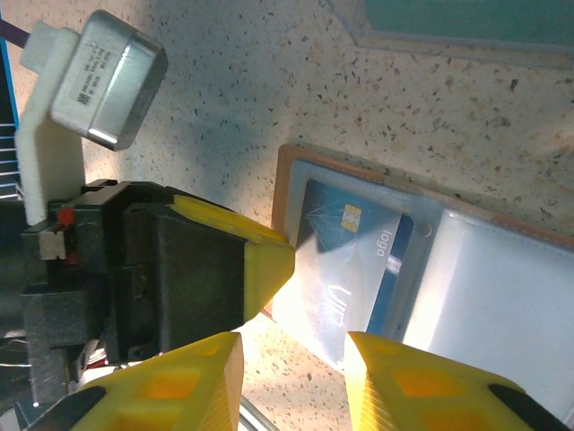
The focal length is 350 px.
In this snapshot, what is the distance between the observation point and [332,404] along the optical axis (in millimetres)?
202

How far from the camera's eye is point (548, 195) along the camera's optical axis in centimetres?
11.4

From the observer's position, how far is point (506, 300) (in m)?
0.120

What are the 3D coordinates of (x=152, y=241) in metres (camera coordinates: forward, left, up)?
(0.133, 0.051, -0.009)

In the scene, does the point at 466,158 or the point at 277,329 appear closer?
the point at 466,158

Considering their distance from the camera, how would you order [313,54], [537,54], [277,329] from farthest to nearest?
[277,329] > [313,54] > [537,54]

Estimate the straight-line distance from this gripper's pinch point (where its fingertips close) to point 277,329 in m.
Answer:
0.129

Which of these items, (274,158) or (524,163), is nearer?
(524,163)

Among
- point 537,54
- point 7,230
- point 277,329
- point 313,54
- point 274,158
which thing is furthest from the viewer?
point 277,329

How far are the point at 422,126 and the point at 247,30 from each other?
0.105 metres

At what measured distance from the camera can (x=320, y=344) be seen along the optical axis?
183mm

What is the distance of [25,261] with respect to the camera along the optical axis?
110 mm

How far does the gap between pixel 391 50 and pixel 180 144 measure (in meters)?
0.153

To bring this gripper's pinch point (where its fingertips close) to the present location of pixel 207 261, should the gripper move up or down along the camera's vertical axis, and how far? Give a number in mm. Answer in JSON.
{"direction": "up", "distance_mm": 18}

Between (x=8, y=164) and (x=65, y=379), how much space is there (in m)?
0.556

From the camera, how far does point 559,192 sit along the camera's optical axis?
0.112m

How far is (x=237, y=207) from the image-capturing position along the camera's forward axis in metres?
0.215

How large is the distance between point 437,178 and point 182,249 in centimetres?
10.1

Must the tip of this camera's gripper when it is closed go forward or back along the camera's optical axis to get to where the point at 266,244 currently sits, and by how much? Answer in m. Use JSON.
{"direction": "forward", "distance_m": 0.054}

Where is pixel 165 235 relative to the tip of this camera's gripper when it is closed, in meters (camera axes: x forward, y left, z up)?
(0.036, 0.047, 0.029)

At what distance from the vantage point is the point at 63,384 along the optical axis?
0.378ft

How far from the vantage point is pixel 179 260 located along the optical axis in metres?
0.132

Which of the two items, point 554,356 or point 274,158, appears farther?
point 274,158

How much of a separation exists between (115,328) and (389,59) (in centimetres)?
14.8

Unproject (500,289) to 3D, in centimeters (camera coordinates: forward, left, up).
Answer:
(12.1, -7.3, -2.4)

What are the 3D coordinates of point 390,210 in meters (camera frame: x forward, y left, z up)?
(0.142, -0.041, 0.003)

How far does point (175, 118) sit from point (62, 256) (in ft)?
0.481
